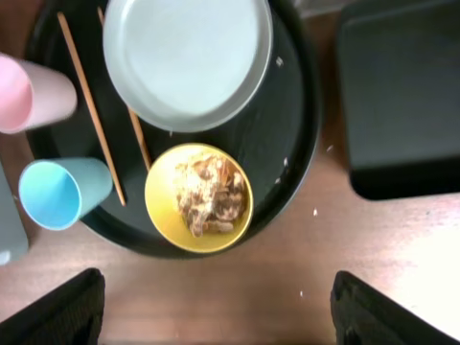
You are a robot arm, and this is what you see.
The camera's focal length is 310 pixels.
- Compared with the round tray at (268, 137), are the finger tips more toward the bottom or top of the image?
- bottom
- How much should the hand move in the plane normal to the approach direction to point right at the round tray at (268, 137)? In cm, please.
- 6 centimeters right; 4 centimeters down
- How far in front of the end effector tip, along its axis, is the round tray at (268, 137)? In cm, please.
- 26 centimeters
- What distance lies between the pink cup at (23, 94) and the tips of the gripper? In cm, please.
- 37 centimeters
